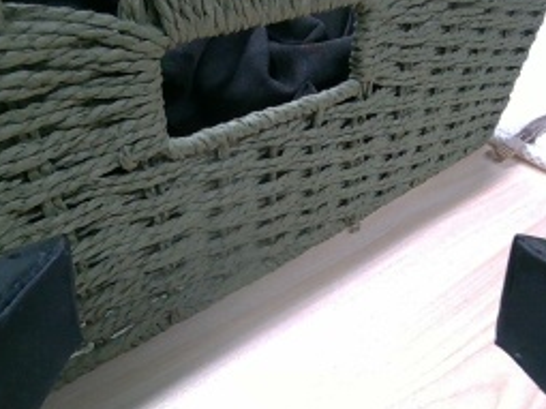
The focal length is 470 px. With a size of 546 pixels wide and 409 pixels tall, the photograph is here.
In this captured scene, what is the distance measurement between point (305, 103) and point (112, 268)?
8.5cm

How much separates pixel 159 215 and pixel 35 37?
0.208 feet

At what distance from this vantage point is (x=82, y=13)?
10.1 centimetres

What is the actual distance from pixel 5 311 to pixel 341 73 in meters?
0.152

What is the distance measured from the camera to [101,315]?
14.4 cm

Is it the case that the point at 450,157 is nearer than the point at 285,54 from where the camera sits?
No

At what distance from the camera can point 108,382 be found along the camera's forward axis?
0.147 meters

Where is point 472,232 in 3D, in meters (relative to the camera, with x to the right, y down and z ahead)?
(0.097, 0.014, 0.233)

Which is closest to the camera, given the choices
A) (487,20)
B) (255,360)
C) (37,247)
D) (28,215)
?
(37,247)

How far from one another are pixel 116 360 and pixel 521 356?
12.3cm

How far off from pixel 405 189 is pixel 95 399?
0.586 feet

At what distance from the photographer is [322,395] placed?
15.5 cm

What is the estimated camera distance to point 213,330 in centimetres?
16.9

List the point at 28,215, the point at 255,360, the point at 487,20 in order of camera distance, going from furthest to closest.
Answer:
the point at 487,20
the point at 255,360
the point at 28,215

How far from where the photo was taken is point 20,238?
0.116 m

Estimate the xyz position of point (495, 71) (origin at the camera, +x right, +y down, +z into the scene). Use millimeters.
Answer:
(116, -69, 253)

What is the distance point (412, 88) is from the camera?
20.6 centimetres

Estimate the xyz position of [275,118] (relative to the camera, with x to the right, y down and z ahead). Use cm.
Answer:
(0.0, -2.9, 15.7)

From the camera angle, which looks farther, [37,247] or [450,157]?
[450,157]

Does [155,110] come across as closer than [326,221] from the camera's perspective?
Yes

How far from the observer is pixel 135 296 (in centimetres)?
15.0

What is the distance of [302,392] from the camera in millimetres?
154
